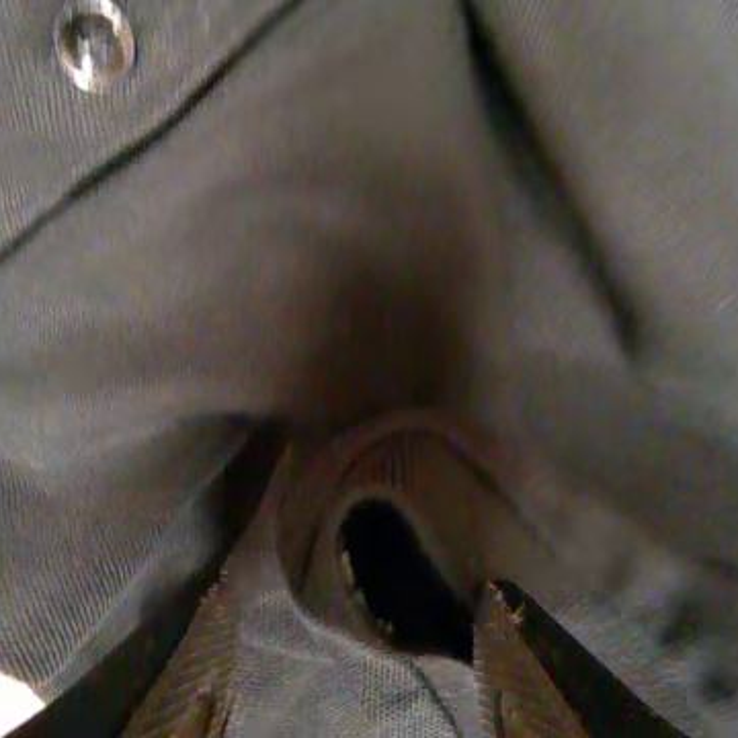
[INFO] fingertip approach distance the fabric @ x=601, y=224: 3.2 centimeters.
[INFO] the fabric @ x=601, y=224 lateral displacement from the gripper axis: 3.8 centimeters right.
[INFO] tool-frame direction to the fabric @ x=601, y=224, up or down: Up.
